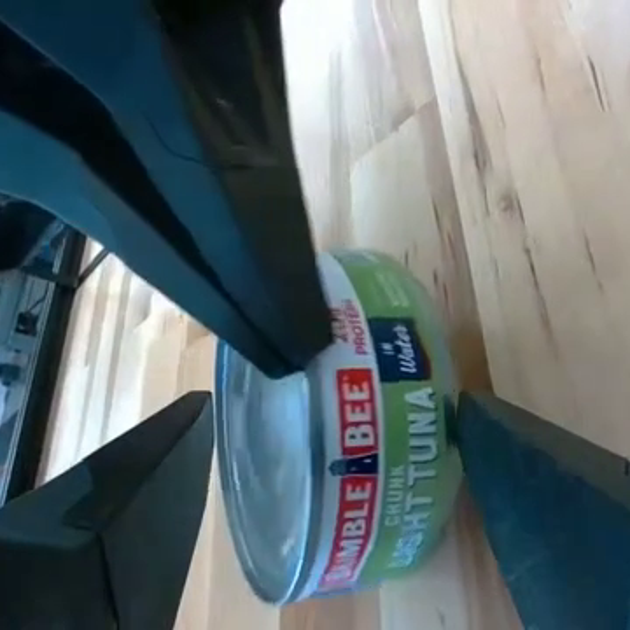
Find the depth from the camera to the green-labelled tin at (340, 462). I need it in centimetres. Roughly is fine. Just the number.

10

